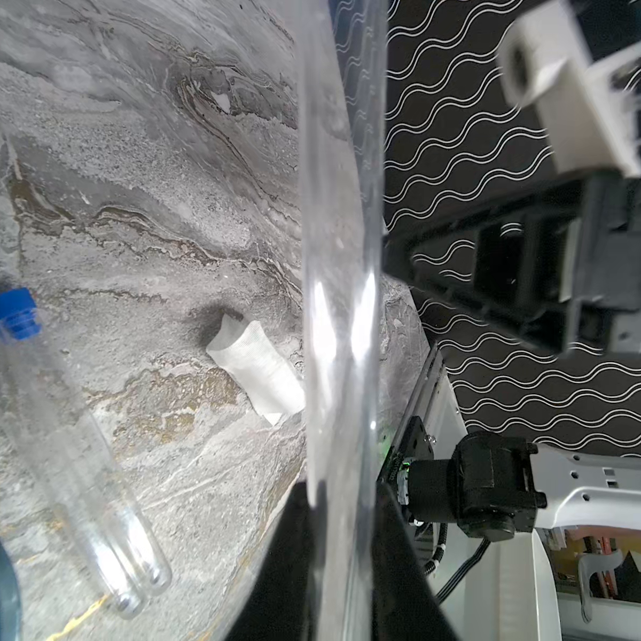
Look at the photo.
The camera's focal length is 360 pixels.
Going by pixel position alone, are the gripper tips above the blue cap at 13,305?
No
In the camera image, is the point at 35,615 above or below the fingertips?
Below
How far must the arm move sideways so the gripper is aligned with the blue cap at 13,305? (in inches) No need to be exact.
Left by 6 inches
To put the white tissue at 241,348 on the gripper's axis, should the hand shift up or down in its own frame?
Down
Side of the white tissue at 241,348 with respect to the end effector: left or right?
Left
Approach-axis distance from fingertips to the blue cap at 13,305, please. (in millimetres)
79 millimetres
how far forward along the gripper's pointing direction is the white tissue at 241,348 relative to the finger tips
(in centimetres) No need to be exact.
15 centimetres
